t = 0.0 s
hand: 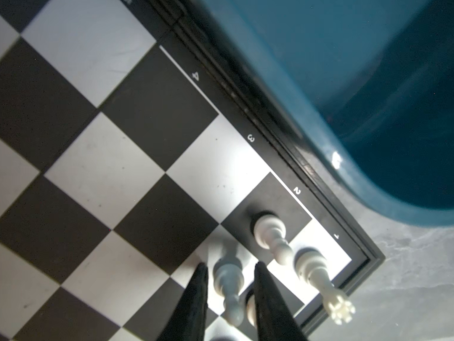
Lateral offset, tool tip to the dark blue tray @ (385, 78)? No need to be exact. right by 4 in
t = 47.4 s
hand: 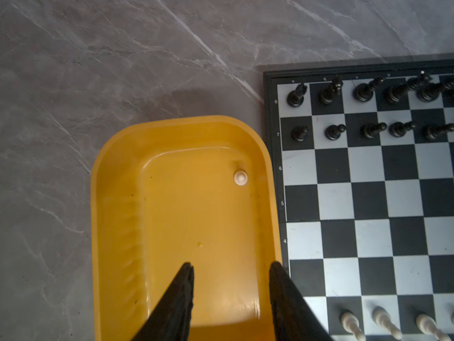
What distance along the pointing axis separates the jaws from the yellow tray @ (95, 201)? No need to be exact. 3 in
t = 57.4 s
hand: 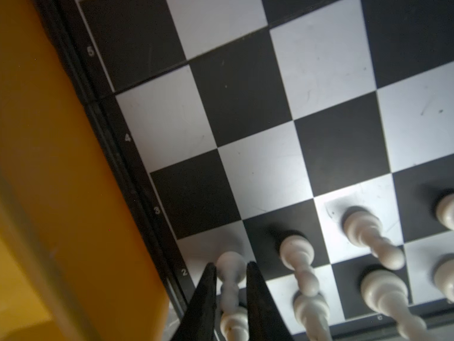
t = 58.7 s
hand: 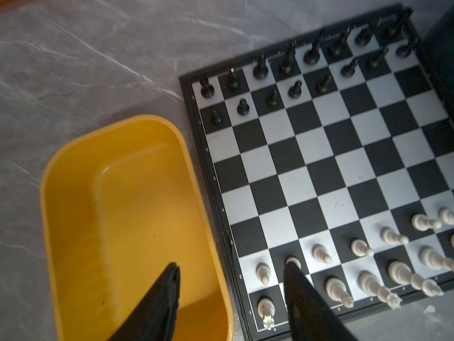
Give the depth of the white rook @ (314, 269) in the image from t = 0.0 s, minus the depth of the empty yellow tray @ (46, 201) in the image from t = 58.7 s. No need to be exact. -4 in
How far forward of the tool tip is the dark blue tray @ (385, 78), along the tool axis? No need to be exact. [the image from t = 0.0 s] 2 in
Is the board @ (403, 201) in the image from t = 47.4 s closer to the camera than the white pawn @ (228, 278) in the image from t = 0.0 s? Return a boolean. false
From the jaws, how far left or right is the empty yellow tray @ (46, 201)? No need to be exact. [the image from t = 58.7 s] left by 8 in
